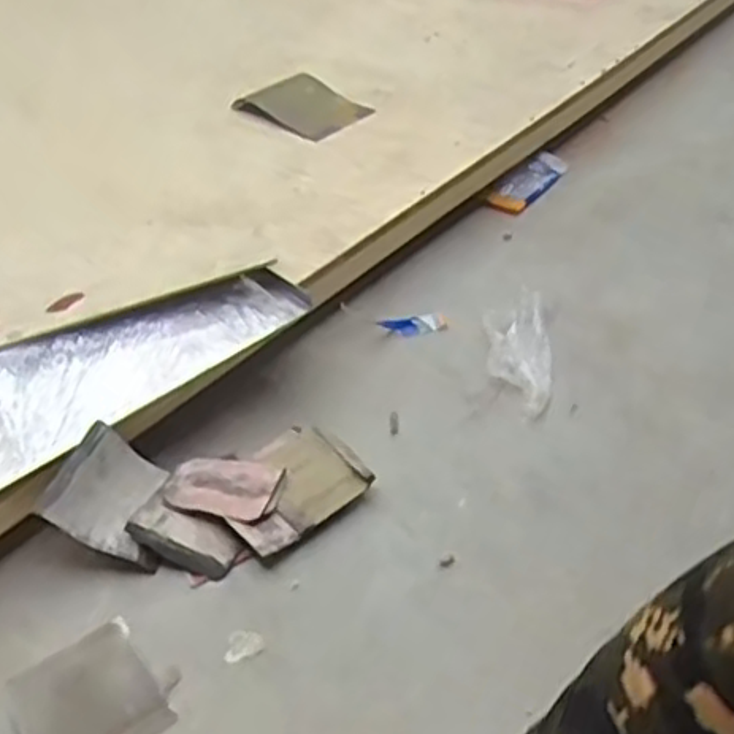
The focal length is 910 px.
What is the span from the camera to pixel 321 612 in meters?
0.89

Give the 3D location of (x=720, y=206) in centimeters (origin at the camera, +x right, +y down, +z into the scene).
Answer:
(48.6, -22.0, 122.6)

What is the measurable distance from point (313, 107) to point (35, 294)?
554 mm

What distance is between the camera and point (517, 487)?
0.95 metres

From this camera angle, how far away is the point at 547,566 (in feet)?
2.86

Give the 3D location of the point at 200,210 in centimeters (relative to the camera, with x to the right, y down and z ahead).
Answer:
(-22.6, -21.3, 124.5)

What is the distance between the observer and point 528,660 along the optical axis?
807 millimetres

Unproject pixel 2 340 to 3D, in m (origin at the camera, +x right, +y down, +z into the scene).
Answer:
(-0.405, -0.031, 1.038)

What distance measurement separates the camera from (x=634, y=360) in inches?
42.21

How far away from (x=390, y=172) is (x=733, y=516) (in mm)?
684

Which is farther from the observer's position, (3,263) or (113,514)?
(3,263)

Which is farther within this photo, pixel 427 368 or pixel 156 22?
pixel 156 22

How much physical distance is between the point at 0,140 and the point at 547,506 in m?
1.07

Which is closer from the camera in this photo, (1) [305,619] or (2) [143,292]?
(1) [305,619]

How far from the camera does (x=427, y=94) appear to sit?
1478 mm

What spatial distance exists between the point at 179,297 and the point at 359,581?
0.41 metres

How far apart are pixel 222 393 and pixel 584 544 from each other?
0.45 metres

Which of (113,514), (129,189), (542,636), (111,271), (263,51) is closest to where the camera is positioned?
(542,636)

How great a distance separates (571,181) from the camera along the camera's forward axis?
1368 mm

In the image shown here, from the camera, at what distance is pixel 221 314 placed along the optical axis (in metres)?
1.06

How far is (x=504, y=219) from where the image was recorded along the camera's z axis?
1327mm

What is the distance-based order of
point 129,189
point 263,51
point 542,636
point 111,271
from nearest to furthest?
point 542,636, point 111,271, point 129,189, point 263,51

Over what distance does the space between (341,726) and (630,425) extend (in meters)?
0.44
